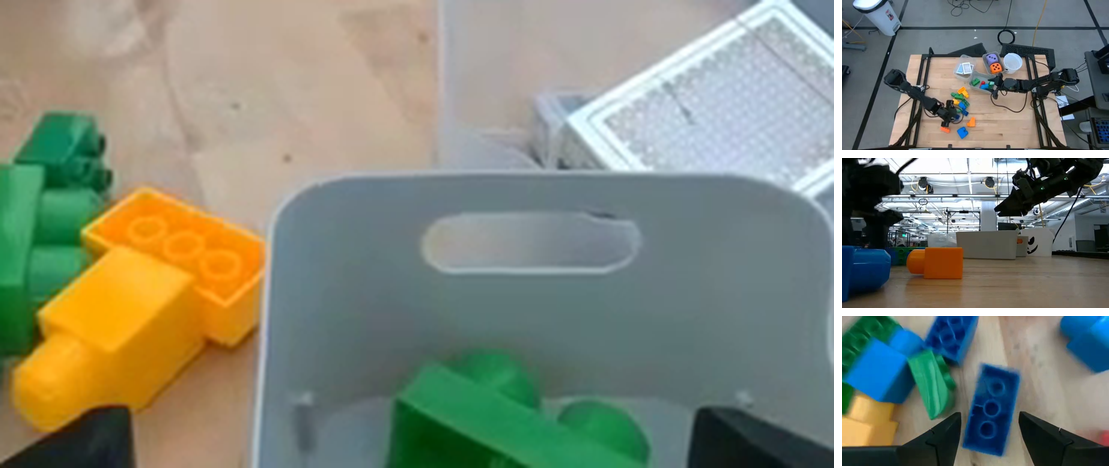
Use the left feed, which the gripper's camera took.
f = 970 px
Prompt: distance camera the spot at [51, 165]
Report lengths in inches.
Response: ~12.9in.

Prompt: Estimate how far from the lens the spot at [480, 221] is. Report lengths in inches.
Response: ~10.7in.

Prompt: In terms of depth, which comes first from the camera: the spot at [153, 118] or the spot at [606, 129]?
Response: The spot at [606, 129].

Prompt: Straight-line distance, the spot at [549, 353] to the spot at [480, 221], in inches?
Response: ~1.7in.

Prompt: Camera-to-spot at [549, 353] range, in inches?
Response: ~11.0in.

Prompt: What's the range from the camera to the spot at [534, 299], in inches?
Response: ~10.6in.

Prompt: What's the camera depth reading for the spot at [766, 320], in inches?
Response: ~10.2in.

